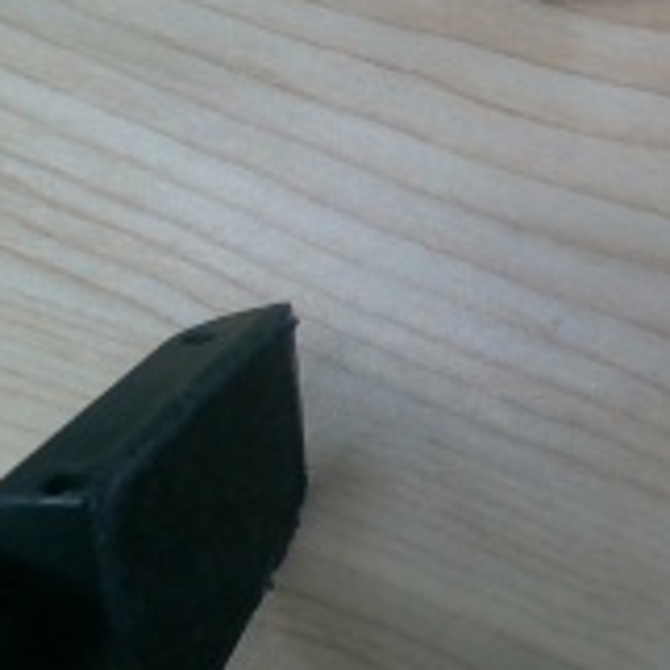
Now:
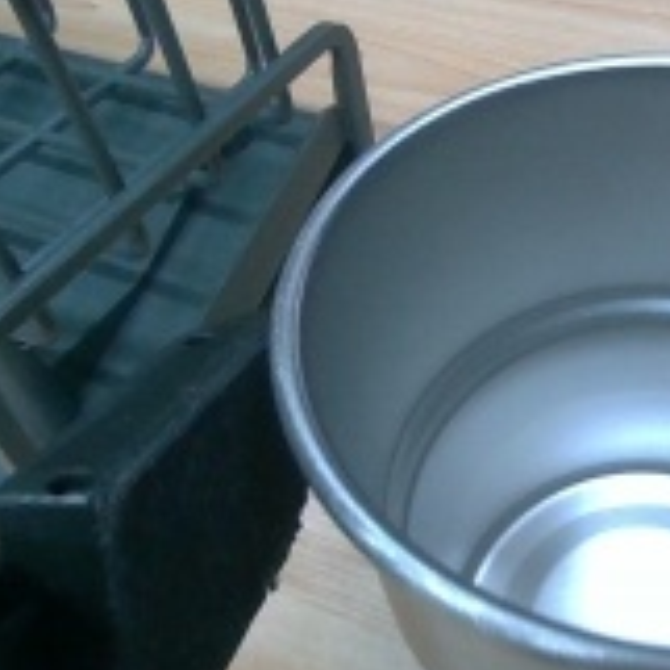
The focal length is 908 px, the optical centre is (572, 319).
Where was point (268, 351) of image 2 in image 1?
moved
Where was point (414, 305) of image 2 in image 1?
out of view
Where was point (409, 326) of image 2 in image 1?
out of view
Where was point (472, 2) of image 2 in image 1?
out of view
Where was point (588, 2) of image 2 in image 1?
out of view
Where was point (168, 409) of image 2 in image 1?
on the gripper
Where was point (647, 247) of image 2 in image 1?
out of view
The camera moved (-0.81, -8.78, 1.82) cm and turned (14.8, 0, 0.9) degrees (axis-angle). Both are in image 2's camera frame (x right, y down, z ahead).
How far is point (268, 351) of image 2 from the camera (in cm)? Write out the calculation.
Same point in image 1: it moved, so can't triangulate
Estimated depth: about 7.9 cm
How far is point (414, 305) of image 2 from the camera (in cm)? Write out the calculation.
Same point in image 1: out of view, so can't triangulate
Estimated depth: about 10.3 cm
